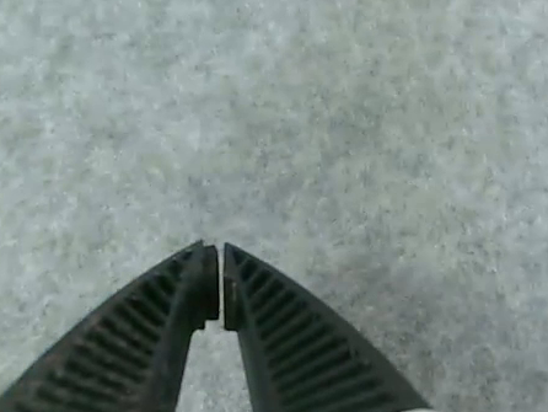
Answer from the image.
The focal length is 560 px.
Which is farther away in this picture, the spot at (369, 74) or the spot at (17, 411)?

the spot at (369, 74)

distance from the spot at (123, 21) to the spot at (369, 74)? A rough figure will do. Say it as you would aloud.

eight centimetres

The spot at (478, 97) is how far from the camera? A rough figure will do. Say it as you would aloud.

eighteen centimetres

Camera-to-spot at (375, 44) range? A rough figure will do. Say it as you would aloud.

eighteen centimetres

